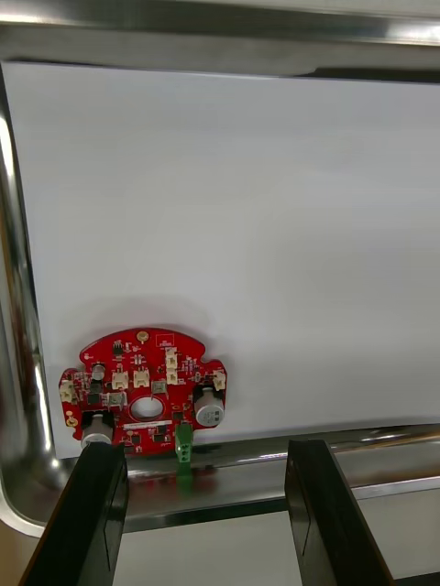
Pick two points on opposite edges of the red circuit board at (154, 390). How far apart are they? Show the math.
Physical span ≈ 9.0 cm
Edges: (60, 390), (225, 390)
Apparent span = 225 − 60 = 165 px
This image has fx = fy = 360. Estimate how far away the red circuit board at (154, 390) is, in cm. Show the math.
Depth = focal length × physical span / apparent span = 360 × 9.0 / 165 = 19.6 cm
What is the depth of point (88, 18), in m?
0.137
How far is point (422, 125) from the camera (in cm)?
19.1
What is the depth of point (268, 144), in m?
0.185
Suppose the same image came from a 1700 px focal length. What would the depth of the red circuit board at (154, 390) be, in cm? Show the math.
Depth = focal length × physical span / apparent span = 1700 × 9.0 / 165 = 92.7 cm
